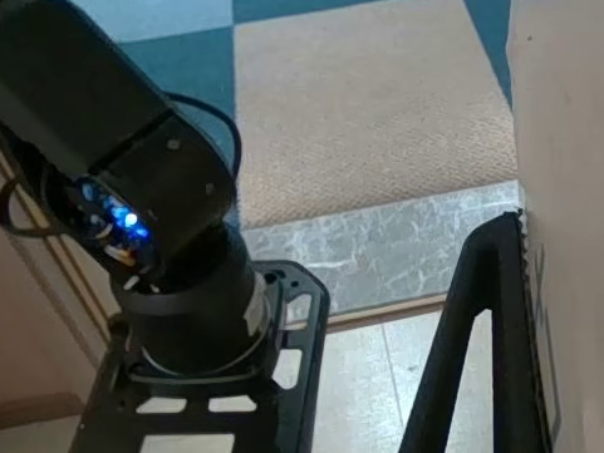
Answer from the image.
Q: How far apart are the spot at pixel 276,346 and the spot at pixel 101,112 in real space, point to point? Roughly is fine. Write numbers in words.
A: Two hundred eleven millimetres
Q: Guess how far the spot at pixel 313,23 is from the lens. Roughly is fine. Write numbers in words.
A: One thousand eight hundred ninety-five millimetres
Q: Estimate depth: the spot at pixel 276,346. Roughly is fine. Write numbers in words.
A: Five hundred forty-six millimetres
Q: What's the as-the-crow-flies distance from the spot at pixel 175,407 to the spot at pixel 377,239? Roughly is fine. Write numbers in words.
A: Eight hundred forty-five millimetres
Q: farther from camera: the spot at pixel 138,210 or the spot at pixel 175,407?
A: The spot at pixel 175,407
